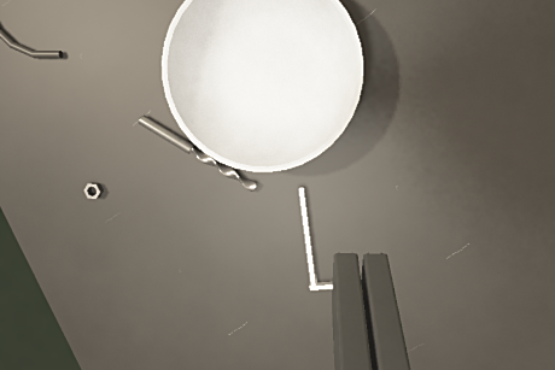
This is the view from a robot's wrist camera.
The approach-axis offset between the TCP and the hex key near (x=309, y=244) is 14.2 cm.
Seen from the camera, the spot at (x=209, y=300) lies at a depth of 29.5 cm.
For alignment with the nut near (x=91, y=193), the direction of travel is left.
